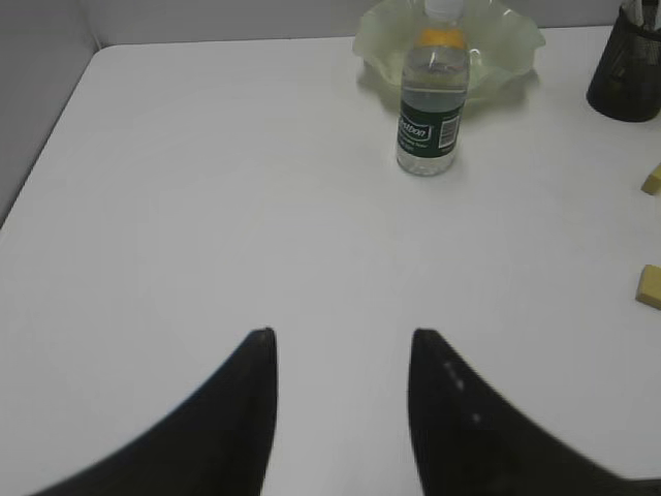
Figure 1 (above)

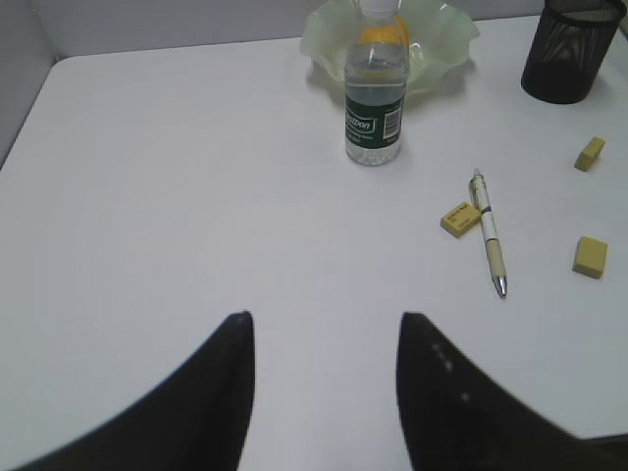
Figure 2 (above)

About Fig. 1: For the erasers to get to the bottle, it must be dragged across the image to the left.
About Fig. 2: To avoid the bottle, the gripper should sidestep left.
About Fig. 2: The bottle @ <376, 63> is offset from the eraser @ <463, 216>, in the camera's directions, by 8.1 cm left, 13.6 cm up and 1.2 cm back.
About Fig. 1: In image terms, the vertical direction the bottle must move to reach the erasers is down.
